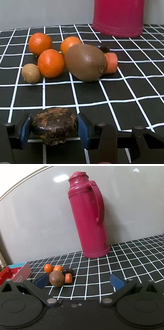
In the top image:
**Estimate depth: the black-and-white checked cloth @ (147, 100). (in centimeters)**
22.0

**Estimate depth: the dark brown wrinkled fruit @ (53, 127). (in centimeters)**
12.8

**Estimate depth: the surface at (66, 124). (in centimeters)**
13.2

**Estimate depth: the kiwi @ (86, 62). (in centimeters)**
22.3

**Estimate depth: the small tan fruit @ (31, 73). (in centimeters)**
22.4

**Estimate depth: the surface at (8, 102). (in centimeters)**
20.1

